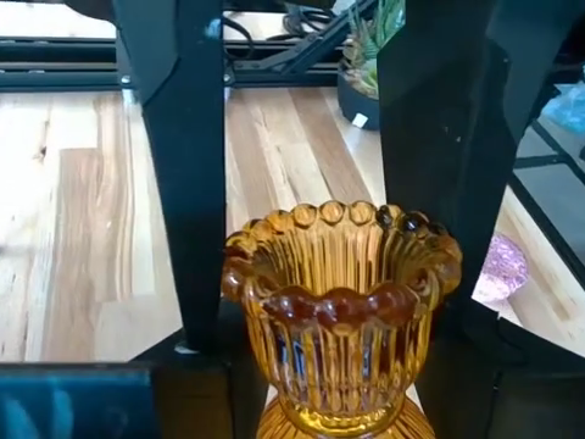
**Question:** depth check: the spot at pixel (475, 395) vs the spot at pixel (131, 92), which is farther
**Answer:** The spot at pixel (131, 92).

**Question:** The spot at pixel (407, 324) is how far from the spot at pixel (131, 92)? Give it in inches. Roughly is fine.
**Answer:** Approx. 18 inches.

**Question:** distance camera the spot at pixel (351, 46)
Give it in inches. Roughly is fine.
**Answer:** Approx. 18 inches.

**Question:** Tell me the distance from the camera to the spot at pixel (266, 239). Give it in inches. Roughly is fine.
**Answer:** Approx. 3 inches.

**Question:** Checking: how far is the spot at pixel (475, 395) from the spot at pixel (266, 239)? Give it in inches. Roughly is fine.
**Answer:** Approx. 2 inches.

